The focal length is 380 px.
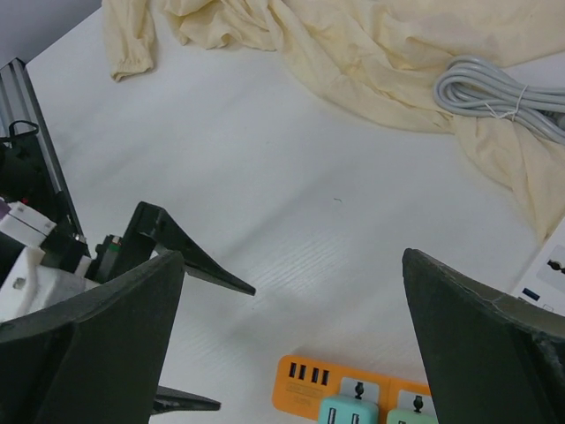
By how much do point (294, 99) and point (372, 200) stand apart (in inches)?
6.95

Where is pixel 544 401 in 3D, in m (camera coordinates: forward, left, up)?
(0.064, -0.045, -0.033)

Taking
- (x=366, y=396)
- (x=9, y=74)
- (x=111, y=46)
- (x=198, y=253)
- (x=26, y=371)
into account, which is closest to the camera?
(x=26, y=371)

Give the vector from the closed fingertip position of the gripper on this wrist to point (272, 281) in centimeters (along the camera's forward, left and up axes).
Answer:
(27.0, 1.4, -5.9)

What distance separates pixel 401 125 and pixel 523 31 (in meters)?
0.17

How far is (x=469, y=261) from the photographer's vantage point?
0.36 metres

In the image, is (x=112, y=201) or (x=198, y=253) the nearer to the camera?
(x=198, y=253)

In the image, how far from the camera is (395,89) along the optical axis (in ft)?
1.43

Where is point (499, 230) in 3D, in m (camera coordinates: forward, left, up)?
(0.361, -0.210, -0.018)

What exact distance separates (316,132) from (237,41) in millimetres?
212

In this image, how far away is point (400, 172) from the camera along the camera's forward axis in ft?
1.36

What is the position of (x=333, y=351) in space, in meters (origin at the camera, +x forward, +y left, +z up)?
(0.373, -0.050, -0.137)

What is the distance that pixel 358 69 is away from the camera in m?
0.45

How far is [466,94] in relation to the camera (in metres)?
0.41

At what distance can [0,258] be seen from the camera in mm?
251

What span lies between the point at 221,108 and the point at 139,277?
45.1cm

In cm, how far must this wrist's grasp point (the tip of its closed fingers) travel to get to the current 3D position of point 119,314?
6.9

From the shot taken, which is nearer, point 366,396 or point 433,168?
point 366,396

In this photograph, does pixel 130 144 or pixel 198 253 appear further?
pixel 130 144

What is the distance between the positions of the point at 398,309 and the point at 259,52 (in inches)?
15.52

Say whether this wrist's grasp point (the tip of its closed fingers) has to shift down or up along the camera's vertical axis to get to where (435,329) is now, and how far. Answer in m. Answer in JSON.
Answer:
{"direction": "down", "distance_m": 0.018}

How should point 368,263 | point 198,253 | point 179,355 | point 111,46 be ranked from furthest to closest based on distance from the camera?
point 111,46, point 179,355, point 368,263, point 198,253

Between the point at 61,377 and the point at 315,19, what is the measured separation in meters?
0.50

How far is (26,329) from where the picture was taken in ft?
0.25

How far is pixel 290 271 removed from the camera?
1.368 ft

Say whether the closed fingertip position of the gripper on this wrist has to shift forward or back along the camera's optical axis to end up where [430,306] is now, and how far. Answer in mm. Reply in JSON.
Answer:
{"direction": "back", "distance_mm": 32}

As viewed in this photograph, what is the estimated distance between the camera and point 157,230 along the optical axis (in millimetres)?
247
